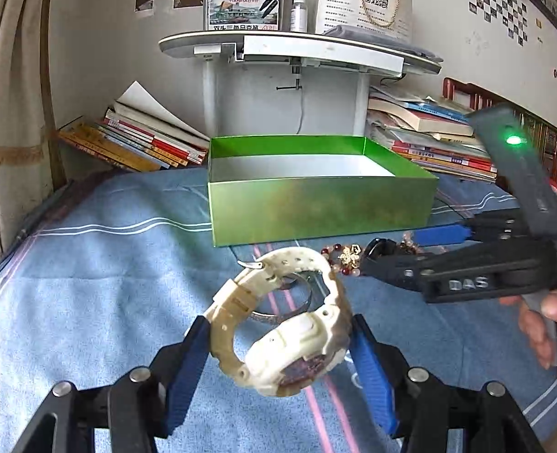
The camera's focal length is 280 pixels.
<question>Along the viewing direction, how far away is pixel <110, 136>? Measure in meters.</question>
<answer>0.436 meters</answer>
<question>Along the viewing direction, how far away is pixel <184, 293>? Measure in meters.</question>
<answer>0.225 meters</answer>
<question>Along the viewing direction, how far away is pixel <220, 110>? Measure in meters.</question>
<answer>0.609 meters</answer>
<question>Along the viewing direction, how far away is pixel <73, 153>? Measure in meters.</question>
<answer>0.432 meters</answer>
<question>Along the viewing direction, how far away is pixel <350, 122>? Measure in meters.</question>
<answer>0.682 meters</answer>
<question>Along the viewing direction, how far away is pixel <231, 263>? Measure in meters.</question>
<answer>0.272 meters</answer>
